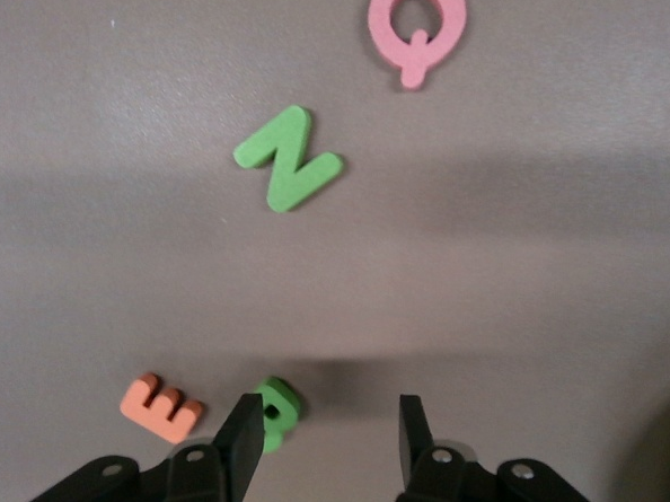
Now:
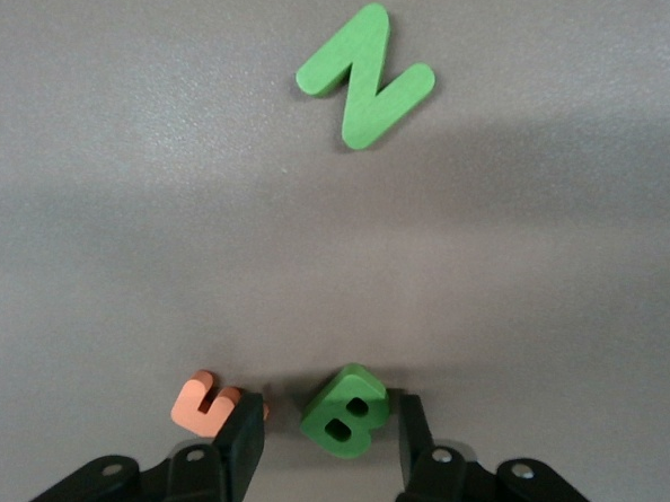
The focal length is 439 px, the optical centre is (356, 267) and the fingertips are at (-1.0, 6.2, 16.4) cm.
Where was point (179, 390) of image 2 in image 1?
[127, 389]
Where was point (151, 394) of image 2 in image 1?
[104, 389]
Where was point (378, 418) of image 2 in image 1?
[288, 421]
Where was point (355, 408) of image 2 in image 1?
[270, 413]
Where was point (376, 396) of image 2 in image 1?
[285, 404]
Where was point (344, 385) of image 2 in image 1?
[262, 393]
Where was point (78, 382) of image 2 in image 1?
[44, 376]
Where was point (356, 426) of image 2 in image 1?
[270, 428]
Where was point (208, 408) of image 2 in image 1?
[151, 405]
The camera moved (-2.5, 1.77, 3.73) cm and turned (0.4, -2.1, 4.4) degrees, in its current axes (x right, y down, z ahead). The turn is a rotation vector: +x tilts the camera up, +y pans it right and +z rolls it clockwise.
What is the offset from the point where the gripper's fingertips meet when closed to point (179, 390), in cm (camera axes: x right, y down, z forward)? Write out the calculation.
Match in image 1: (127, 389)
Lens distortion: small
With the camera's turn undone = (127, 389) rotated by (-0.4, 2.1, -4.4) degrees = (157, 406)
Disparity in x = 157 - 179 = -22 px
Pixels from centre = 157 - 356 = -199 px
Depth = (focal length · move right - pixels from centre · move ahead) / disparity = (439 · (-2.5) - (-199) · 3.73) / (-22) = (-1097.5 - (-742.27)) / (-22) = -355.23 / (-22) = 16.1 cm
Right of the camera = (x - centre x) · depth / focal length = (179 - 356) · 16.1 / 439 = -6.5 cm
Down from the camera = (y - centre y) · depth / focal length = (390 - 267) · 16.1 / 439 = 4.5 cm
Offset = (right, down, depth) - fingertips = (-6.5, 4.5, 16.1) - (-1.0, 6.2, 16.4) = (-5.5, -1.7, -0.3) cm
Would the fingertips close on that exact spot? no
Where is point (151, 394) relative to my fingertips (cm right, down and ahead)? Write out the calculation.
Match in image 1: (104, 389)
Lens distortion: small
With the camera's turn undone = (104, 389) rotated by (-0.4, 2.1, -4.4) degrees = (134, 408)
Disparity in x = 134 - 151 = -17 px
Pixels from centre = 134 - 356 = -222 px
Depth = (focal length · move right - pixels from centre · move ahead) / disparity = (439 · (-2.5) - (-222) · 3.73) / (-17) = (-1097.5 - (-828.06)) / (-17) = -269.44 / (-17) = 15.8 cm
Right of the camera = (x - centre x) · depth / focal length = (151 - 356) · 15.8 / 439 = -7.4 cm
Down from the camera = (y - centre y) · depth / focal length = (394 - 267) · 15.8 / 439 = 4.6 cm
Offset = (right, down, depth) - fingertips = (-7.4, 4.6, 15.8) - (-1.0, 6.2, 16.4) = (-6.4, -1.6, -0.6) cm
Would the fingertips close on that exact spot? no
